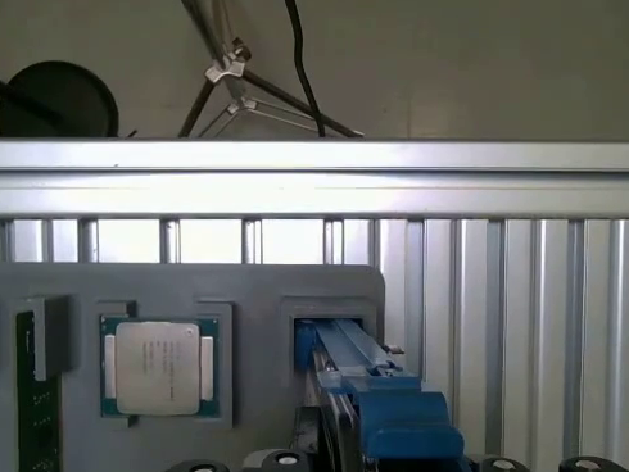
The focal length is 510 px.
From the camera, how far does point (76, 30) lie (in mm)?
1047

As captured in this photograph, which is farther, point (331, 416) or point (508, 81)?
point (508, 81)

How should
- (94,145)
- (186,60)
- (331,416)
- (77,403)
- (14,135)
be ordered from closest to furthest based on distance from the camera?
1. (331,416)
2. (77,403)
3. (94,145)
4. (14,135)
5. (186,60)

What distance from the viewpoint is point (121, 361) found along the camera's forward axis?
0.226 m

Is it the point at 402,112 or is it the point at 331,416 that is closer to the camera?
the point at 331,416

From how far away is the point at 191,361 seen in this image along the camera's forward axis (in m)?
0.228

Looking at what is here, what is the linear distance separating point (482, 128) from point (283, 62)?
0.430 meters

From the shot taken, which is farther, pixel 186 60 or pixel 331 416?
pixel 186 60

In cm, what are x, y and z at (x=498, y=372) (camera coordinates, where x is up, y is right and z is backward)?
(-7.0, 9.4, -25.4)

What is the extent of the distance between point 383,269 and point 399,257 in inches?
0.42

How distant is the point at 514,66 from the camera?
108.0 cm

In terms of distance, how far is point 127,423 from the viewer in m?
0.230

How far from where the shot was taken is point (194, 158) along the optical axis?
25.7 cm

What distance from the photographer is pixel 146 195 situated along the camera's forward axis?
25.3 centimetres

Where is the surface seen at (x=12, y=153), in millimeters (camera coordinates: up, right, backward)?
(41, -149, -252)

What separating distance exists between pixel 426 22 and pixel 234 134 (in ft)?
1.540

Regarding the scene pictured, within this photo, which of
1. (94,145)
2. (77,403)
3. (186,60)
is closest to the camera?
(77,403)

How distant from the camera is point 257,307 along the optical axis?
0.792 feet

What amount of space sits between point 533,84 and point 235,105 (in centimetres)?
62.2

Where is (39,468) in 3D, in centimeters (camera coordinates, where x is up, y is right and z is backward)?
(-10.5, -12.4, -21.9)

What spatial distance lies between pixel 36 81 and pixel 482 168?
3.137 ft

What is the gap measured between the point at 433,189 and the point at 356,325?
0.284 feet

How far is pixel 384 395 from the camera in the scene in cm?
11.2
